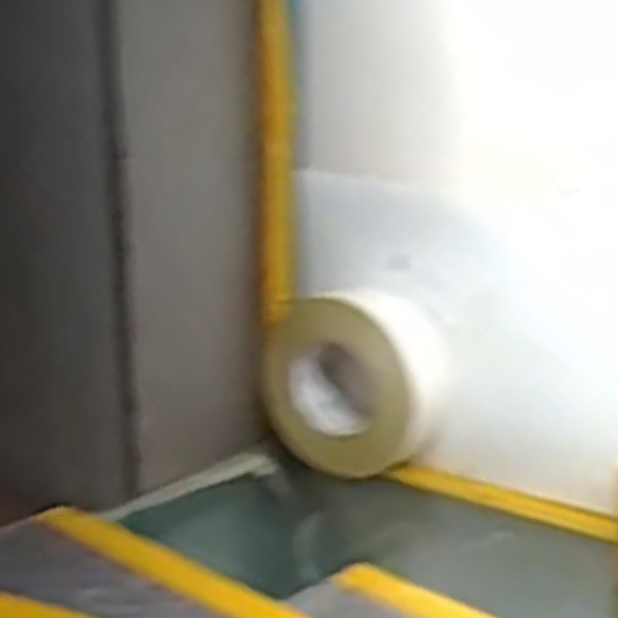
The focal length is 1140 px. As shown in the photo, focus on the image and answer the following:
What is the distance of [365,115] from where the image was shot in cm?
92.2

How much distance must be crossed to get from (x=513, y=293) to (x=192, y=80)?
18.36 inches

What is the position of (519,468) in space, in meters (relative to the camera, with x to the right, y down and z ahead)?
(0.169, 0.128, 0.905)

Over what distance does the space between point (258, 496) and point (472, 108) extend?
359 millimetres

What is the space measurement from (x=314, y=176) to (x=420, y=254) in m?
0.107

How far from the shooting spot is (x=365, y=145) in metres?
0.929

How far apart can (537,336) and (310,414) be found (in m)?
0.194

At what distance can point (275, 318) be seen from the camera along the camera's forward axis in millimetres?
948

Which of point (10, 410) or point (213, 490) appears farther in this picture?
point (10, 410)

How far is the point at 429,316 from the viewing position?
2.889 feet

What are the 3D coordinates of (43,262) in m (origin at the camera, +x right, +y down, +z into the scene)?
(-0.319, -0.056, 1.397)

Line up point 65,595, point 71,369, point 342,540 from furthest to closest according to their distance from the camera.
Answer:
1. point 71,369
2. point 342,540
3. point 65,595

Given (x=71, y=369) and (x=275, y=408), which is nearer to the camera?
(x=275, y=408)

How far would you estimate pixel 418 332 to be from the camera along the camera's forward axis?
2.832 ft

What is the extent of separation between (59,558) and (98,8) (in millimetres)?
558

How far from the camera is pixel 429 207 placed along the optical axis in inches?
36.24

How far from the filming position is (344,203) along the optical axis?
0.933m

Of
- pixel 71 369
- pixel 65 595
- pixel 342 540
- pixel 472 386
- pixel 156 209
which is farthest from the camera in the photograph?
pixel 71 369

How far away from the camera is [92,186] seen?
1155mm

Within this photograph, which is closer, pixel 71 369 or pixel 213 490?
pixel 213 490

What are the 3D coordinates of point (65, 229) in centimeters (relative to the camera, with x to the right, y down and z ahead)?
(-26.1, -8.5, 124.2)

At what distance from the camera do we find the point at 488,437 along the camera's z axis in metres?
0.887

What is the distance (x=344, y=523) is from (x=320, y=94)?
0.356 m
